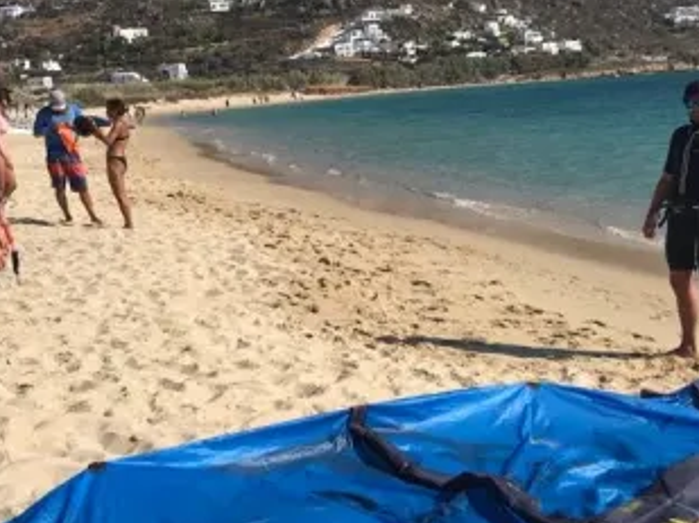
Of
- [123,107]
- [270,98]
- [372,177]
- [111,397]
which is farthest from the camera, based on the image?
[270,98]

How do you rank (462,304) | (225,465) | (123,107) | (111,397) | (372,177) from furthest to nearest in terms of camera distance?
(372,177)
(123,107)
(462,304)
(111,397)
(225,465)

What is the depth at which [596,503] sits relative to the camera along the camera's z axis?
11.4 feet

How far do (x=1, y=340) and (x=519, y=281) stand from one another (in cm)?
494

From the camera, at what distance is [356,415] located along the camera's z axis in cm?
406

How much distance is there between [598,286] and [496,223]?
4.84 m

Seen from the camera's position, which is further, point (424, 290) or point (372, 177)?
point (372, 177)

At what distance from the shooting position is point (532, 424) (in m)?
4.12

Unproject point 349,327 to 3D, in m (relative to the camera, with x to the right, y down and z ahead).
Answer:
(0.00, 0.46, 6.77)

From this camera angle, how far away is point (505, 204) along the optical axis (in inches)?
627

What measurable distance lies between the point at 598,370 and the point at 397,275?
3589mm

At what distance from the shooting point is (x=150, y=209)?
1347 cm

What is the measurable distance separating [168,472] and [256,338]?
272 cm

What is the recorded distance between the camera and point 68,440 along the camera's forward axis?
4513 mm

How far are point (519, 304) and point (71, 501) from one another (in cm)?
524

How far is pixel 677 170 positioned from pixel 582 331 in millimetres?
1653

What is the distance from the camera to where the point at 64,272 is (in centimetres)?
850

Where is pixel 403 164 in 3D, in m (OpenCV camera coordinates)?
(1.39, -2.48, 24.06)

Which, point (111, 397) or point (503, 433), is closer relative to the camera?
point (503, 433)

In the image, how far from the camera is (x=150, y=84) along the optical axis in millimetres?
77876

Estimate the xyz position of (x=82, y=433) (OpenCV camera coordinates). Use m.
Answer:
(-1.26, 0.81, 4.60)

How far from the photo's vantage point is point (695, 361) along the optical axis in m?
5.95

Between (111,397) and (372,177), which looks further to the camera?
(372,177)
